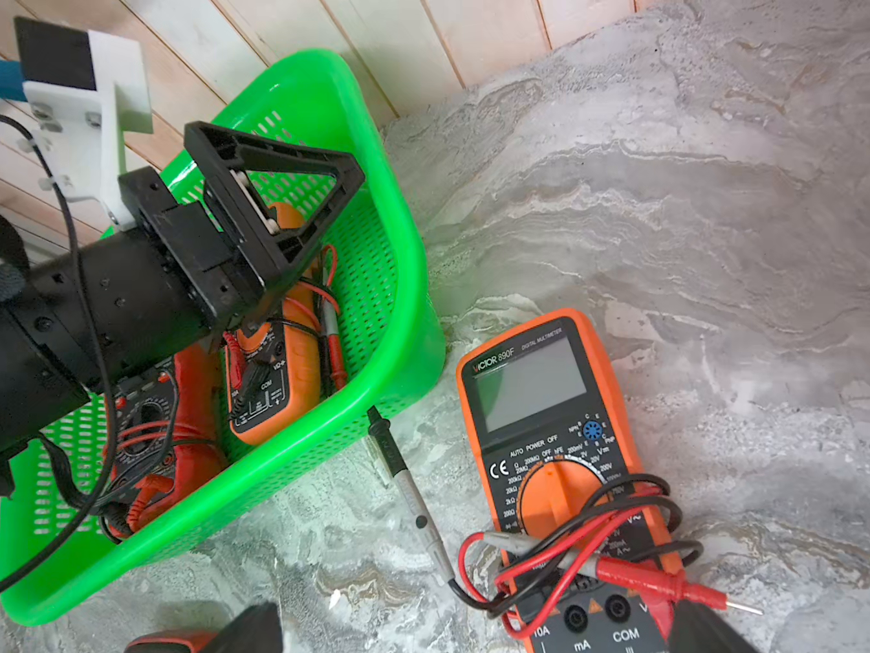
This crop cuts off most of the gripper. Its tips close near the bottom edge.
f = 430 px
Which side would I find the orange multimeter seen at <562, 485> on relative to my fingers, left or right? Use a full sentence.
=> The orange multimeter seen at <562, 485> is positioned to the gripper's right.
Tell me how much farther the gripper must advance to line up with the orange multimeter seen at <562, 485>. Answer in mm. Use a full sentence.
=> Measured along the approach axis, the fingertips are short of the orange multimeter seen at <562, 485> by 101 mm.
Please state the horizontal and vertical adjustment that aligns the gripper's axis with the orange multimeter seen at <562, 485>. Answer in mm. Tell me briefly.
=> Shift 38 mm right and 44 mm down.
